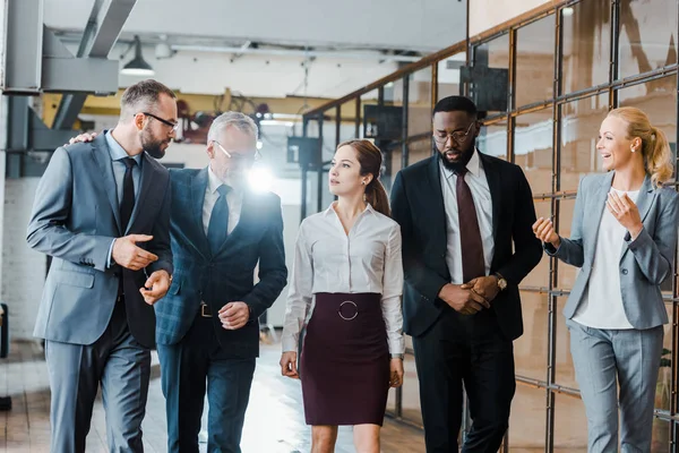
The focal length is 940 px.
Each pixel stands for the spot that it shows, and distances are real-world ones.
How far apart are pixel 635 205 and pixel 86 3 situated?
5482 millimetres

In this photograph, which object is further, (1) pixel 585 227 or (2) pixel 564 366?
(2) pixel 564 366

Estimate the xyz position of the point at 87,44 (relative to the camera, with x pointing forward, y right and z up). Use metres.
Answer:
(7.31, -1.95, 1.41)

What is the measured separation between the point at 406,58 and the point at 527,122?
4377mm

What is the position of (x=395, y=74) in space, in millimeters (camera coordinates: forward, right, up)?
(7199, 427, 1160)

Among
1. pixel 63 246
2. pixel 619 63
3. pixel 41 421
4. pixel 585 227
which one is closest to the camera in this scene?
pixel 63 246

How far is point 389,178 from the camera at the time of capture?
718 cm

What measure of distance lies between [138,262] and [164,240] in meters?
0.36

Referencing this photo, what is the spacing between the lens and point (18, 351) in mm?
12648

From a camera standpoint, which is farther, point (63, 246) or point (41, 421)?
point (41, 421)

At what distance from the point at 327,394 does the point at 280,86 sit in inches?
414

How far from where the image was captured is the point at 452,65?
6078 millimetres

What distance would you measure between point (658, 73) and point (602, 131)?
784 millimetres

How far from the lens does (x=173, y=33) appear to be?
25.2 ft

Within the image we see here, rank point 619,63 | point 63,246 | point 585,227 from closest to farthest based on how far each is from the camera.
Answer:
1. point 63,246
2. point 585,227
3. point 619,63

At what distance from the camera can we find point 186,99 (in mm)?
13820

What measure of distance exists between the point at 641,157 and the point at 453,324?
902 mm

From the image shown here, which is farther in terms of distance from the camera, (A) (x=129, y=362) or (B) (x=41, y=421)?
(B) (x=41, y=421)

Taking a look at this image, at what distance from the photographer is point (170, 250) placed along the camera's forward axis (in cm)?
329

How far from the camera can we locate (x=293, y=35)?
26.9ft

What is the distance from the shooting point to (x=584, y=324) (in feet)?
11.2

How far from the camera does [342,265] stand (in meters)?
3.39

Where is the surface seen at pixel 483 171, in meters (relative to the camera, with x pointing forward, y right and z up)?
(3.63, 0.55, 0.21)
